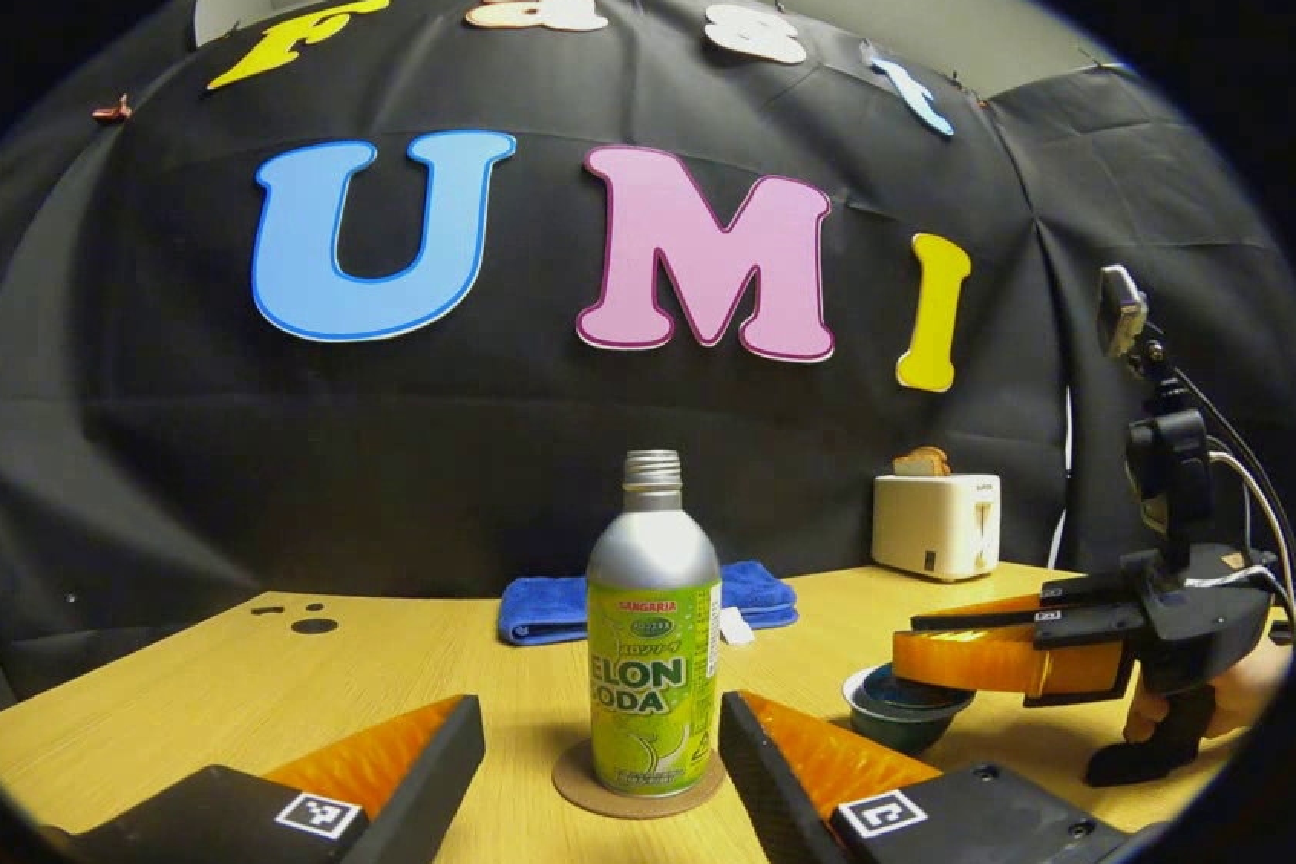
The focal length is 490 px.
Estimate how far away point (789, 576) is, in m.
0.684
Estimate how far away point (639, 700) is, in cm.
19.8
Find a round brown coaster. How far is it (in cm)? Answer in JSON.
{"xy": [578, 783], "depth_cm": 21.7}
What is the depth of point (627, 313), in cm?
56.0
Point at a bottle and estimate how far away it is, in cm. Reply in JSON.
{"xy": [653, 561], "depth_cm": 20.3}
